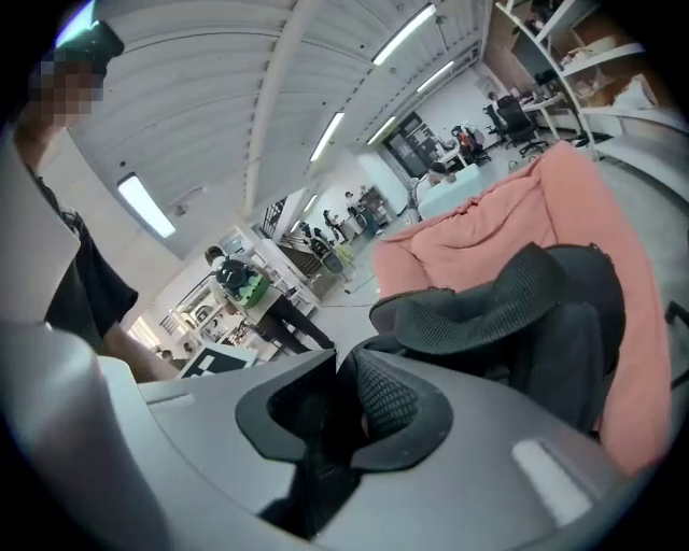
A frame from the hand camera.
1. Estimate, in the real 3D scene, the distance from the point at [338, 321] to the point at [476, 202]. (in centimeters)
about 245.0 centimeters
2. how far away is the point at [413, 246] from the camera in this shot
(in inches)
about 18.1 inches
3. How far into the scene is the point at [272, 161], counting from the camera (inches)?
about 108.1 inches
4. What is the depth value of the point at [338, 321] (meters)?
about 2.542 meters
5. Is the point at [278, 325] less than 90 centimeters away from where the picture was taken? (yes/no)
no
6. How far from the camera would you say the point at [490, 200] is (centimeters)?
about 30.4 centimeters
